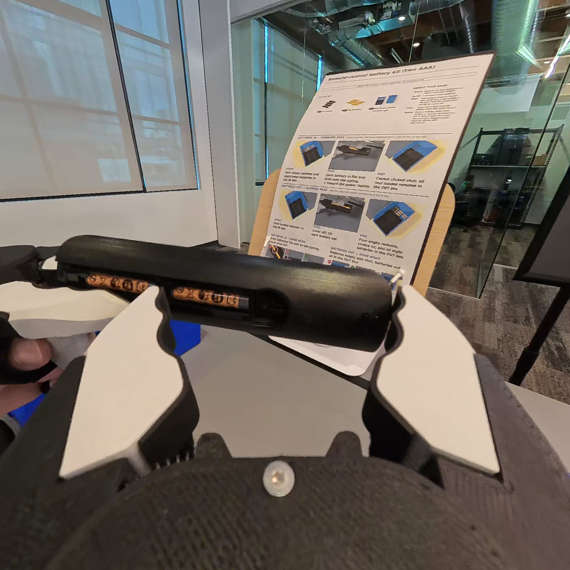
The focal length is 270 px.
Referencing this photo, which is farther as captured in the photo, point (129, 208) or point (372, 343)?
point (129, 208)

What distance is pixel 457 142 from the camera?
0.38 meters

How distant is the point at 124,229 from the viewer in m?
2.77

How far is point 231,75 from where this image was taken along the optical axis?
290.4 centimetres

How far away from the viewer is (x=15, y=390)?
0.19 m

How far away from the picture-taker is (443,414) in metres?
0.07

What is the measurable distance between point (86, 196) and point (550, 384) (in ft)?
12.14

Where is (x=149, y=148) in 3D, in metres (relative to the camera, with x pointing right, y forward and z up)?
(-1.446, 2.863, 1.438)

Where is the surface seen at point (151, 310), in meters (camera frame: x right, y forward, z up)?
(-0.052, 0.101, -0.010)

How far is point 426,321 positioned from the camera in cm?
9.6

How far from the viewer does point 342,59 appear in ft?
16.10

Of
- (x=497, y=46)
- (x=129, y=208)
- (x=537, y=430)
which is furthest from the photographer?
(x=497, y=46)

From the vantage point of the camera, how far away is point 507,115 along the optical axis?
4613 mm

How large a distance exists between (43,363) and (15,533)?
0.13 metres

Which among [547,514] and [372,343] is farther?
[372,343]

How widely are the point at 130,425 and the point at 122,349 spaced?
29mm

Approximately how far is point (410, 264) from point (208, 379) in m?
0.39

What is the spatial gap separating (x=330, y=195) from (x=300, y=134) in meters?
0.15

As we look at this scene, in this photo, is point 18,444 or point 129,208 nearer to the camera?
point 18,444

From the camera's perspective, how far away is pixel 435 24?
156.01 inches

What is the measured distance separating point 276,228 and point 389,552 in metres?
0.51

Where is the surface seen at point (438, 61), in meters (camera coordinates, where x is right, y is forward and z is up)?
(0.249, 0.446, 0.360)

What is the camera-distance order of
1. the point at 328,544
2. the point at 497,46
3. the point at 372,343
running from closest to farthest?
1. the point at 328,544
2. the point at 372,343
3. the point at 497,46
